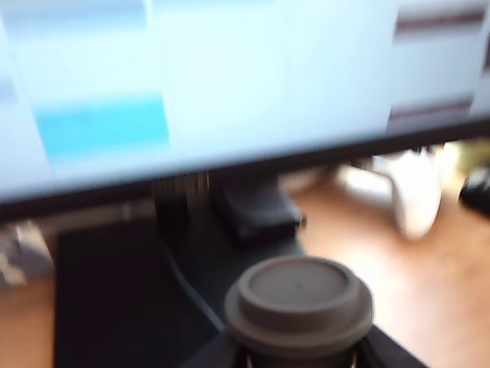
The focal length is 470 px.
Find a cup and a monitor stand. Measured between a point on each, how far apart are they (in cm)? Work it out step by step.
Cup: at (296, 346), depth ≈ 10.2 cm
Monitor stand: at (129, 324), depth ≈ 30.1 cm
Gap across the image ≈ 10.7 cm
Depth gap = 30.1 - 10.2 = 19.9 cm
Distance = sqrt(gap across the image^2 + depth gap^2) = sqrt(10.7^2 + 19.9^2) = 22.6 cm
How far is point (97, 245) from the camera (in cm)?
36.4
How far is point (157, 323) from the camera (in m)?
0.302
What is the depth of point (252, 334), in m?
0.106
